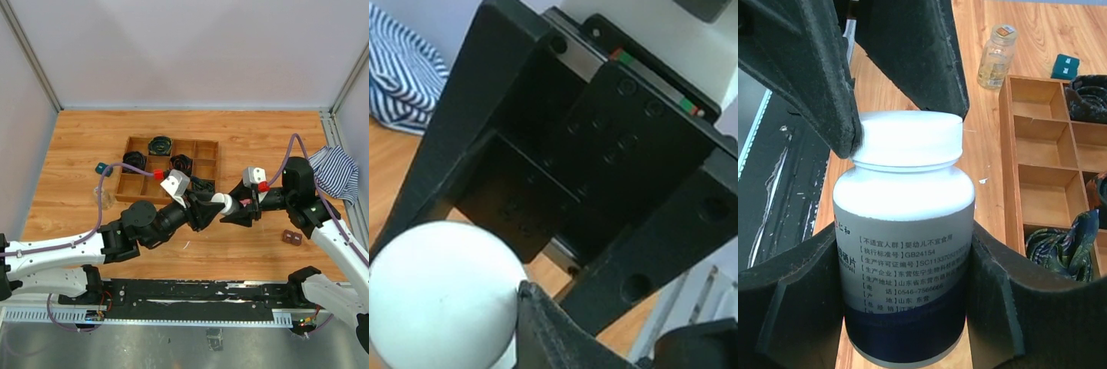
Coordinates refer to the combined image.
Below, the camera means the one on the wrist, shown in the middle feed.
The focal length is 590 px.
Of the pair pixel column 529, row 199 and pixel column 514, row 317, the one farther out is pixel column 529, row 199.
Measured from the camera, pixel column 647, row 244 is 18.0 centimeters away.
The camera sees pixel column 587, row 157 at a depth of 19.7 centimeters.
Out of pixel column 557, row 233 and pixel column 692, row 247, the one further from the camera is pixel column 557, row 233.
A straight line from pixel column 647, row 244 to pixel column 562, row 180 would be 4.1 centimeters long.
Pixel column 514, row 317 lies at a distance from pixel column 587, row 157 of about 7.2 centimeters.
